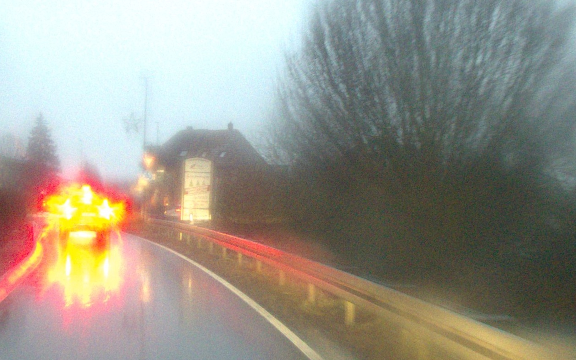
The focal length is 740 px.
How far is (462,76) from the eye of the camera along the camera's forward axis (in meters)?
13.6

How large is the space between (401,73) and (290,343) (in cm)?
659

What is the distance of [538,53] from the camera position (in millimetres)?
12618

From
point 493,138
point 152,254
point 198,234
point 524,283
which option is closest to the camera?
point 493,138

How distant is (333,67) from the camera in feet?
48.5

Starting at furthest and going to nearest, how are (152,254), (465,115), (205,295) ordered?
(152,254), (205,295), (465,115)

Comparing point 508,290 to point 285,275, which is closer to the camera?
point 285,275

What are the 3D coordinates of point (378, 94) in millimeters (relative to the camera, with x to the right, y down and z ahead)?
(1906, -1715, 15671)

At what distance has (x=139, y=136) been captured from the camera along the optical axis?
41786 millimetres

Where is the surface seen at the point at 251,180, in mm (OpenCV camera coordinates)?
(-1163, 24, 23110)

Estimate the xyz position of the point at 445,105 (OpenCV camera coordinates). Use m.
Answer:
(2.90, -1.29, 13.77)

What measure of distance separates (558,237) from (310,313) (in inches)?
533

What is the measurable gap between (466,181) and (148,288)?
100.0 ft

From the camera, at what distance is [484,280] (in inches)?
844

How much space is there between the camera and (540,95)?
42.7 ft

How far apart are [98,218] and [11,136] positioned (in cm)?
477

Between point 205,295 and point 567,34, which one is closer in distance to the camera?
point 567,34

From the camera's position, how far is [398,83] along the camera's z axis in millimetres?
13623

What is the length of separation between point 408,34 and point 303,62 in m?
3.78

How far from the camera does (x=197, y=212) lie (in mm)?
22691

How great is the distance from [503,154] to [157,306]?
30.9 metres

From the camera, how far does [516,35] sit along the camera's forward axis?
13.7m

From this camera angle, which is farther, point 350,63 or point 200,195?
point 200,195
